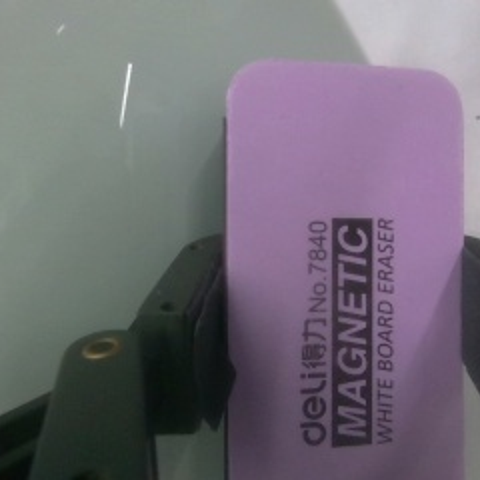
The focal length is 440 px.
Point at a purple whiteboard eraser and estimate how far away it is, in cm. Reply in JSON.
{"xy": [345, 213], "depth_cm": 7.8}
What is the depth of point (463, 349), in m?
0.082
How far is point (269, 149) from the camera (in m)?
0.078
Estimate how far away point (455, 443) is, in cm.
8.0
